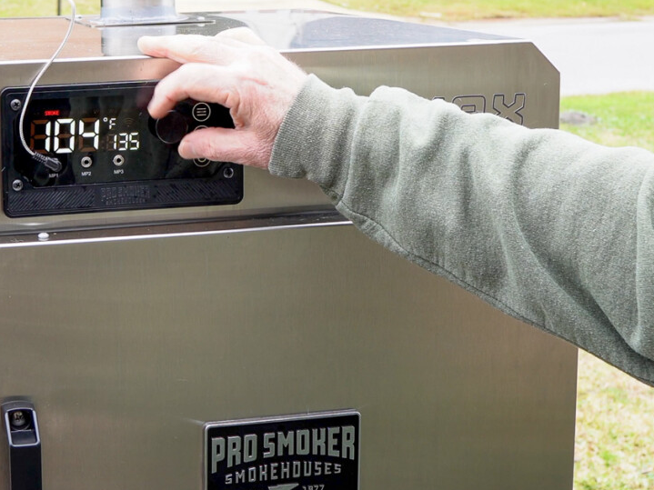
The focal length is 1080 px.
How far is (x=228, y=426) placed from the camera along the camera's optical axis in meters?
1.03

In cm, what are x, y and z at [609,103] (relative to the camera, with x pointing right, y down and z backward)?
(169, -85, -653)

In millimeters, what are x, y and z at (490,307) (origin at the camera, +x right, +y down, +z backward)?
(168, 64, -1112)

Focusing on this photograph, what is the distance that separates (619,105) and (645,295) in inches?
233

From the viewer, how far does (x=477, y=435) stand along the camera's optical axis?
44.5 inches

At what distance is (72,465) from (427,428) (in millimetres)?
361

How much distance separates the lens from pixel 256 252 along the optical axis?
3.32 feet

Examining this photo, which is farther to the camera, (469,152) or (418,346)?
(418,346)

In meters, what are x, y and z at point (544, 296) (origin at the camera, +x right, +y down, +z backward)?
(0.18, 0.04, -0.89)

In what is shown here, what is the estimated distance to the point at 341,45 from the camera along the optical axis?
3.43 feet

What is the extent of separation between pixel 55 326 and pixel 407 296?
35cm

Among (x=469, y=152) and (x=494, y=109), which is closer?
(x=469, y=152)

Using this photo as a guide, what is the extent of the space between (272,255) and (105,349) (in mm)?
179

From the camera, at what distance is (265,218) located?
3.40ft

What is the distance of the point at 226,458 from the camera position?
1033mm

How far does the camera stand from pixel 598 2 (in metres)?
9.24

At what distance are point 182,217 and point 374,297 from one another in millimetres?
209

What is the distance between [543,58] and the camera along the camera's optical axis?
1.11 m

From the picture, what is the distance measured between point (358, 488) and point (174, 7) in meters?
0.55

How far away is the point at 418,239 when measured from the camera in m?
0.94

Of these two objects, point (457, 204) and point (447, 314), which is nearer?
point (457, 204)
